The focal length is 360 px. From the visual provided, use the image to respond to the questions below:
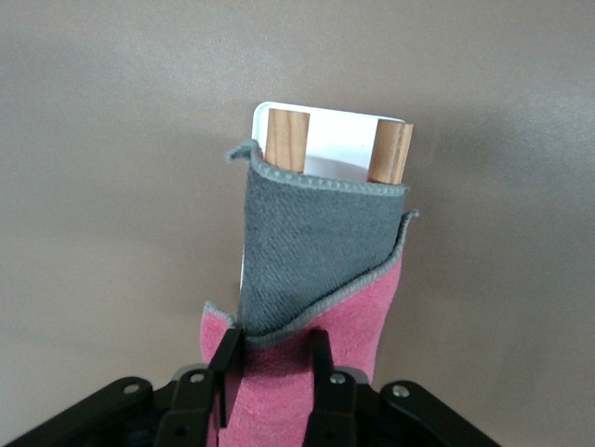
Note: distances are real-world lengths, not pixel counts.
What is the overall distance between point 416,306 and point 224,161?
18.5 cm

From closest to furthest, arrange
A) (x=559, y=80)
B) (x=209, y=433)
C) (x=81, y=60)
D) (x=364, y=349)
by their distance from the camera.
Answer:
(x=209, y=433) < (x=364, y=349) < (x=559, y=80) < (x=81, y=60)

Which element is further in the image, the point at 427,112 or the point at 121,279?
the point at 121,279

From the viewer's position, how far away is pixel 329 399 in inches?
4.17

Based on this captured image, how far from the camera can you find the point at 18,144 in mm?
274

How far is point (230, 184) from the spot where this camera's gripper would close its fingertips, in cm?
14.6

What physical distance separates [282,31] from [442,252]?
19.1 cm

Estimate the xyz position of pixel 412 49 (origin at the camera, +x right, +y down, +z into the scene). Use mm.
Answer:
(71, -113, 228)

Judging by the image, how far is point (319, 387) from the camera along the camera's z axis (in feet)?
0.374

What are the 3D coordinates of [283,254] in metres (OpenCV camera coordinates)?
(-0.007, 0.011, 0.146)

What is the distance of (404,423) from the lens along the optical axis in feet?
0.328

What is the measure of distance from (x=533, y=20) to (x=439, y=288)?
7.32 inches

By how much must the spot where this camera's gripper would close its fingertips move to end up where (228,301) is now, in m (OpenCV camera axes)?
(-0.050, -0.001, 0.136)

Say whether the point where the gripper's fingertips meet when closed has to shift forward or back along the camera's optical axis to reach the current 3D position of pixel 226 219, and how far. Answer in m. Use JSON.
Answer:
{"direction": "forward", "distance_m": 0.113}

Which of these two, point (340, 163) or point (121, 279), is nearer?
point (340, 163)

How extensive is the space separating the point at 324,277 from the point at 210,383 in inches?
2.49

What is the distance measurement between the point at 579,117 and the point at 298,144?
207mm

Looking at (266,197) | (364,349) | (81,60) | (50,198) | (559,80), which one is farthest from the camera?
(50,198)

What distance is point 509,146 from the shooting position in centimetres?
24.1

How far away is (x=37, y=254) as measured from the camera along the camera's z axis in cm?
30.3

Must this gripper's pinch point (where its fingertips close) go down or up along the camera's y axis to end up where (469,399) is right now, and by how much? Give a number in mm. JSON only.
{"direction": "down", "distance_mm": 86}

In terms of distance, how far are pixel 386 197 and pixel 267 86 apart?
0.136 meters

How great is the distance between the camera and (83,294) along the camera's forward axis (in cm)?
31.2

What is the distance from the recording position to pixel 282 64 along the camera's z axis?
0.239 meters

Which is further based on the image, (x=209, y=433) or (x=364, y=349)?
(x=364, y=349)

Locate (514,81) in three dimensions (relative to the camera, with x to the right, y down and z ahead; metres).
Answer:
(0.137, -0.093, 0.228)

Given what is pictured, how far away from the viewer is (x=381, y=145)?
0.515 feet
